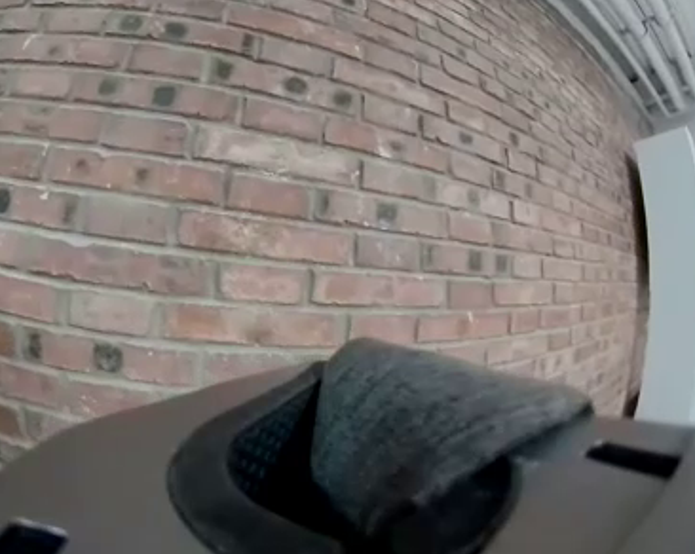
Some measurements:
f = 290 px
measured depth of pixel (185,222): 319 millimeters
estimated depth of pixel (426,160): 464 millimeters
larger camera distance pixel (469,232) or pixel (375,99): pixel (469,232)
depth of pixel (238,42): 324 millimeters
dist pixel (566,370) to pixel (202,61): 1056 millimeters
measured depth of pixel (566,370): 686 millimeters
